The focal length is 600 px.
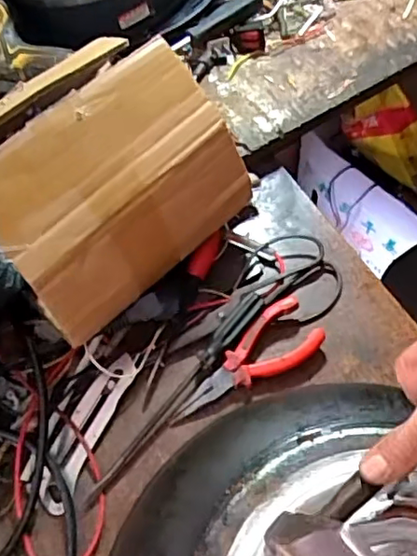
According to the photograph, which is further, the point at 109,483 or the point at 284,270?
the point at 284,270

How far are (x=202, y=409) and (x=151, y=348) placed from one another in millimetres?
70

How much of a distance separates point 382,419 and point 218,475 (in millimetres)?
107

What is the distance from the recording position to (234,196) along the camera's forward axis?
1.682ft

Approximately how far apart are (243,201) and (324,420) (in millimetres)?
219

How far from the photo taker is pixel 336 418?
1.255ft

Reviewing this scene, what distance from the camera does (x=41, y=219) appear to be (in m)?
0.429

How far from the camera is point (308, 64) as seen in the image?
660 millimetres

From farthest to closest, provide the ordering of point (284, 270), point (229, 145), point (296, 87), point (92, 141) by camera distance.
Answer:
point (296, 87) > point (284, 270) > point (229, 145) > point (92, 141)

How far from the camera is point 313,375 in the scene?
0.515 metres

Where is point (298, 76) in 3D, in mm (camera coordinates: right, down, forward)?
(100, -223, 649)

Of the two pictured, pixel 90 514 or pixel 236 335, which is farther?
pixel 236 335

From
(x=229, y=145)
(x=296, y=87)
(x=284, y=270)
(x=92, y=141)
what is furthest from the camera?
(x=296, y=87)

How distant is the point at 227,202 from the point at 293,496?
0.825ft

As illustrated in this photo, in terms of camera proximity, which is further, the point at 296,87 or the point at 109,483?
the point at 296,87

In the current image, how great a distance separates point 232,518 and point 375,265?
112.7 centimetres

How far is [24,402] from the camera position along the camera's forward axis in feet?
1.680

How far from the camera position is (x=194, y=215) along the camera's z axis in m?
0.491

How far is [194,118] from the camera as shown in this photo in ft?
1.533

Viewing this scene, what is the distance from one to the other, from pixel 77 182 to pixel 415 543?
315 mm

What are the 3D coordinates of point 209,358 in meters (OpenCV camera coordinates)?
(0.001, 0.067, 0.507)

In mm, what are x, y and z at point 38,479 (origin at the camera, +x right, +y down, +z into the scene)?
(-131, 154, 469)

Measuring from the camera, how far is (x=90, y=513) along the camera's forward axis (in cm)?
46.8
